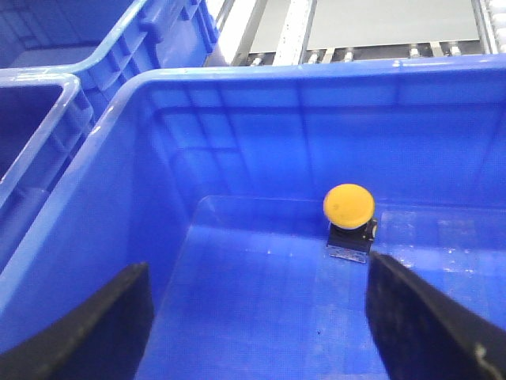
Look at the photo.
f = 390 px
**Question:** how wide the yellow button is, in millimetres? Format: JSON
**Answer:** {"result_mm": 37}

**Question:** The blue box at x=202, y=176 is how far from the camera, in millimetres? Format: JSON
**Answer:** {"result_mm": 394}

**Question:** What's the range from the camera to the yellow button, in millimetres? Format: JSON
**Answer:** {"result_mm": 291}

